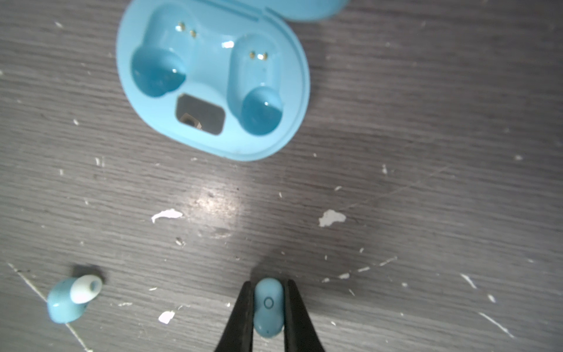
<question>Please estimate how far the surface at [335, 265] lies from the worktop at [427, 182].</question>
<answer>The distance is about 0.049m.</answer>
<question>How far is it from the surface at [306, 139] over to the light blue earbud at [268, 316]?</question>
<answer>0.070m or so.</answer>
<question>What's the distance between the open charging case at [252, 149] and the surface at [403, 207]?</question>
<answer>Roughly 0.065m in a straight line.</answer>
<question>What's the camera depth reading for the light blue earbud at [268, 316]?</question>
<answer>About 0.083m from the camera.</answer>
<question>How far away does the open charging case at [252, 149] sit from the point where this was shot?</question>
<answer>About 0.063m from the camera.</answer>
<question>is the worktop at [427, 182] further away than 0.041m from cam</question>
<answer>yes</answer>
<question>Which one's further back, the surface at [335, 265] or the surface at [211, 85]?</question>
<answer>Farther: the surface at [335, 265]</answer>
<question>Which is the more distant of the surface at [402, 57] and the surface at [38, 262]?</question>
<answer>The surface at [38, 262], by depth.</answer>
